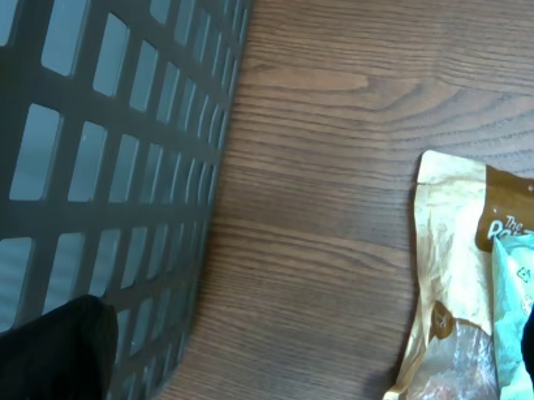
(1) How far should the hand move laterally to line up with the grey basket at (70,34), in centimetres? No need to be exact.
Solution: 7 centimetres to the left
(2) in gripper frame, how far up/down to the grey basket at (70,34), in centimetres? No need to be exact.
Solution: 5 centimetres up
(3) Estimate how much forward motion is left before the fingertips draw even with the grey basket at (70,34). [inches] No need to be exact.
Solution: around 2 inches
